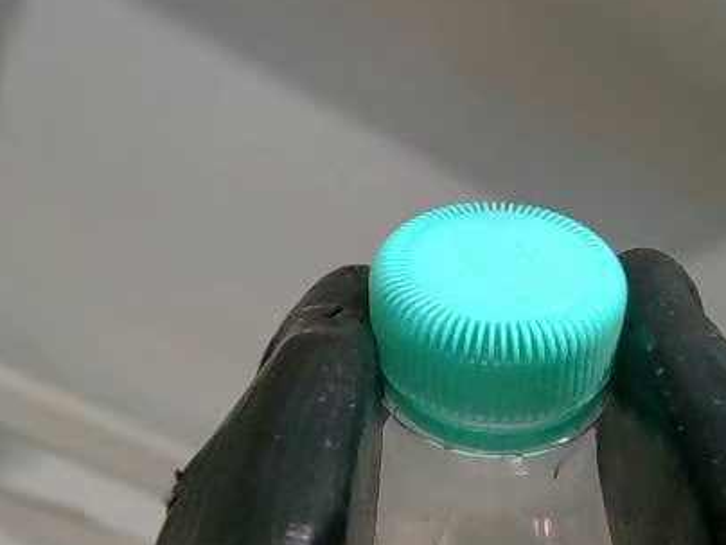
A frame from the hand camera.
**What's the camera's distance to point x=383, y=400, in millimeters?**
82 mm

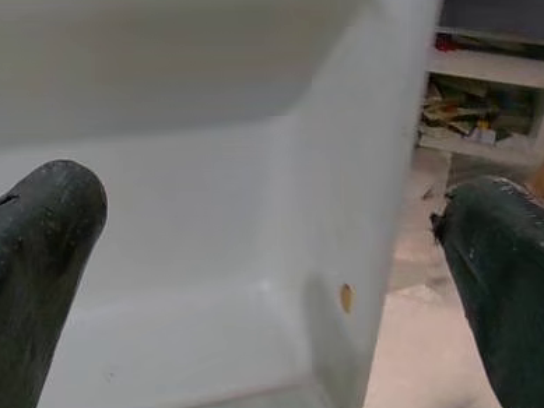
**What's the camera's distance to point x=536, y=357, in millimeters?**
80 mm

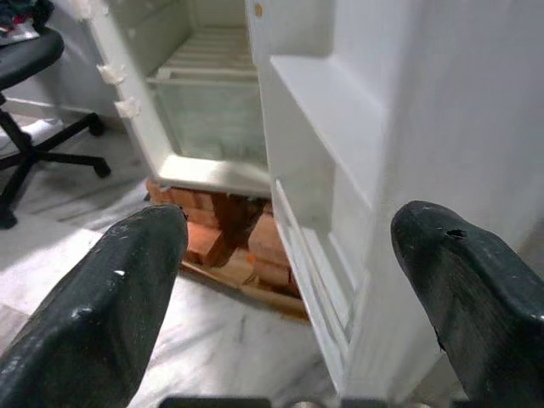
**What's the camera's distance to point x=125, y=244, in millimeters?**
70 mm

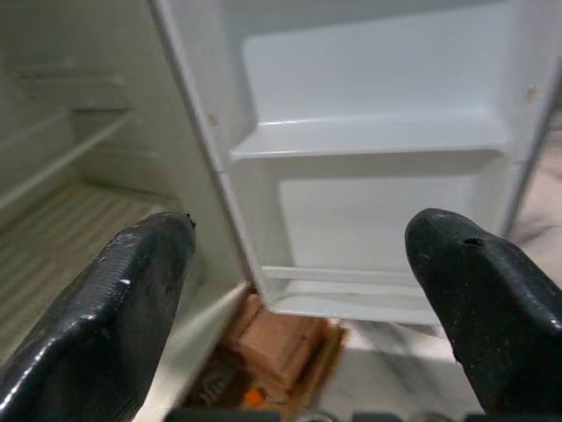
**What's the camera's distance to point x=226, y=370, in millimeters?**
888 mm

